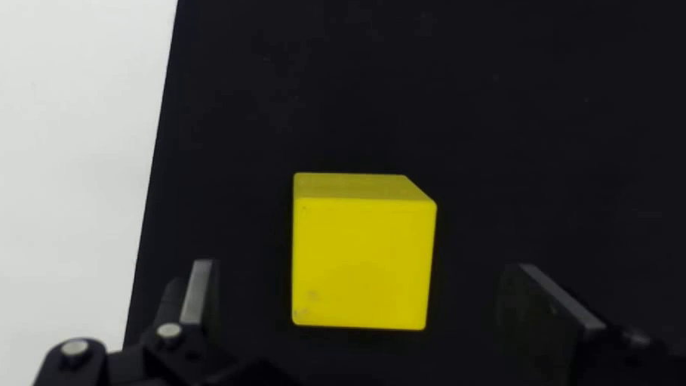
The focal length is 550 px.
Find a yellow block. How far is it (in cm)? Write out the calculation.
Pixel: (365, 215)
Edge pixels: (293, 249), (431, 253)
Size in pixels = √((431 - 293)² + (253 - 249)²) = 138 px
Real size ≈ 5.0 cm
Depth = focal length × real size / size in pixels = 550 × 5.0 / 138 = 19.9 cm
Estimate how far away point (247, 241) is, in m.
0.257
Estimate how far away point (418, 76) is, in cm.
23.4
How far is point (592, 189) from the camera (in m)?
0.242
